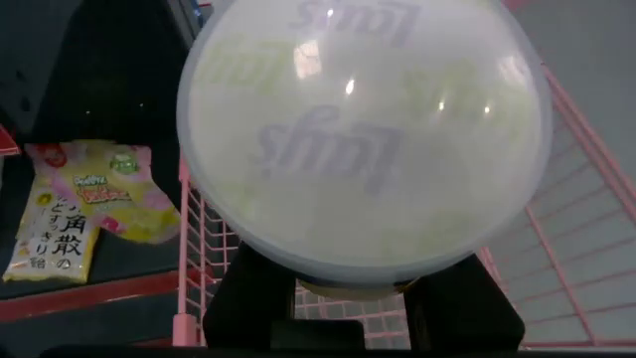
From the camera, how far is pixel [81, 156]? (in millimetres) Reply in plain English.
Relative to the camera, pixel [81, 156] sits at a depth of 434 millimetres.

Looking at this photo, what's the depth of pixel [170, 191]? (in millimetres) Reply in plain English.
Relative to the camera, pixel [170, 191] sits at a depth of 484 millimetres.

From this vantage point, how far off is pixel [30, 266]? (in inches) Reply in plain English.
Relative to the camera, pixel [30, 266] sits at a depth of 20.8 inches.

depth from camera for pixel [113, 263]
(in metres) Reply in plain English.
In camera coordinates, pixel [113, 263] has a depth of 0.548 metres.

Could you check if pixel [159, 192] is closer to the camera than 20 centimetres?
No.

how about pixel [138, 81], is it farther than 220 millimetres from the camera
Yes.

